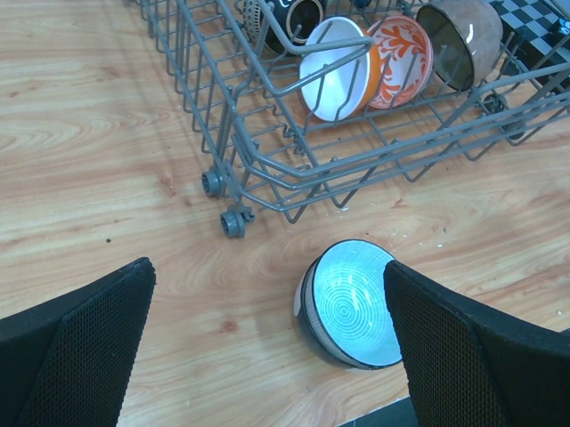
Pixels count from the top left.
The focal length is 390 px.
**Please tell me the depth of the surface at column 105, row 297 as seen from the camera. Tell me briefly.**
About 0.104 m from the camera.

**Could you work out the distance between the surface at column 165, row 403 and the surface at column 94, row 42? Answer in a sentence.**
They're about 0.451 m apart.

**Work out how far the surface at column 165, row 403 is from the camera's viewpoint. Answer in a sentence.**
Its depth is about 0.325 m.

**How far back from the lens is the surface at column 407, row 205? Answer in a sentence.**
It's 0.495 m away.

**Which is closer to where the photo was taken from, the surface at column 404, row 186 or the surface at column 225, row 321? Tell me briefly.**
Looks like the surface at column 225, row 321.

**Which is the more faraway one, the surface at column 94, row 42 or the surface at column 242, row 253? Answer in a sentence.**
The surface at column 94, row 42 lies farther out.

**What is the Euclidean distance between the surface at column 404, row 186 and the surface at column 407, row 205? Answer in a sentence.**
That's roughly 0.029 m.

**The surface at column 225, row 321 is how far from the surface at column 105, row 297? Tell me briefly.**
~0.279 m

